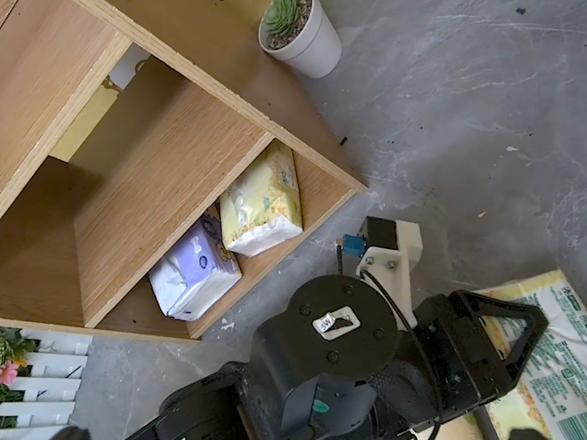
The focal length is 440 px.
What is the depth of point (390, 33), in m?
0.57
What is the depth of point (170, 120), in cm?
49.8
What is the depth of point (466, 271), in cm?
42.9
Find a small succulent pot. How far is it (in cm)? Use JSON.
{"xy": [301, 40], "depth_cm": 55.7}
